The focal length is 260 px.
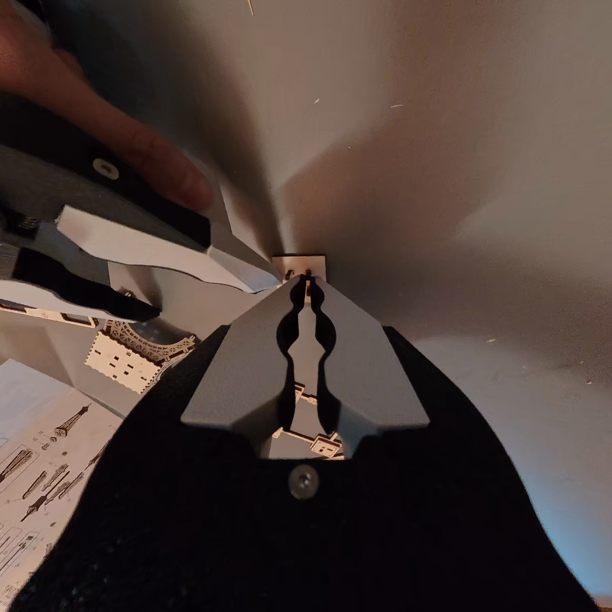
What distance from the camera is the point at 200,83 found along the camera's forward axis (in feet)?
0.378

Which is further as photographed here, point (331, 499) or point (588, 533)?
point (588, 533)

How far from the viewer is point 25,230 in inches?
3.13

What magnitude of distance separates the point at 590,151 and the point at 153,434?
186mm

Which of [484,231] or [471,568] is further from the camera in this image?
[484,231]

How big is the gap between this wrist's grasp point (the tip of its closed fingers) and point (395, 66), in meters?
0.102

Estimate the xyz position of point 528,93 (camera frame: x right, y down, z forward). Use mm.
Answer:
(87, -83, 100)

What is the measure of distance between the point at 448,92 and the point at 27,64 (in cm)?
13.5

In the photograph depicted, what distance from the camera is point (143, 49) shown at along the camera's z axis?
0.112 metres

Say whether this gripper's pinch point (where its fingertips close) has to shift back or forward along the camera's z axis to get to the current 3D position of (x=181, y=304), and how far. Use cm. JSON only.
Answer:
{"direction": "forward", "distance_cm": 3.6}

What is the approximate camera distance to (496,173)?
115mm

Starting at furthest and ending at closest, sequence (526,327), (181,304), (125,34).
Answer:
(181,304) > (526,327) > (125,34)

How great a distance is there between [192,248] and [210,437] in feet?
0.211

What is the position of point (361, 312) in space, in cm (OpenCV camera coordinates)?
(2.3, 0.3, 10.5)

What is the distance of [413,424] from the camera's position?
6.4 cm

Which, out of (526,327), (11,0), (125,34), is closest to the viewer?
(11,0)

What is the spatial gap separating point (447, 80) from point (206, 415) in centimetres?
14.8

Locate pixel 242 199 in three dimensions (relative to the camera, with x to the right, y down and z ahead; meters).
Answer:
(-0.035, -0.058, 0.140)

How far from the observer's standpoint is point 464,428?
0.209ft

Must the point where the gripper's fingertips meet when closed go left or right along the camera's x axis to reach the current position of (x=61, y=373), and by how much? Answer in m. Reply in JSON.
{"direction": "left", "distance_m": 0.253}

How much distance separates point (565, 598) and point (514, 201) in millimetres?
136

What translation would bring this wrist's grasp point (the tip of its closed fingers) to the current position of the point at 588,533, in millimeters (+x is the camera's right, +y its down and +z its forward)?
(293, 250, 114)

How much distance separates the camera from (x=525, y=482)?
0.237m

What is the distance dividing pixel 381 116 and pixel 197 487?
14.3 centimetres

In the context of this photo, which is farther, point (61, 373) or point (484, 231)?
point (61, 373)

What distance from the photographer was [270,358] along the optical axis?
0.273 feet

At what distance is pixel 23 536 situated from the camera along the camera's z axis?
0.793 feet
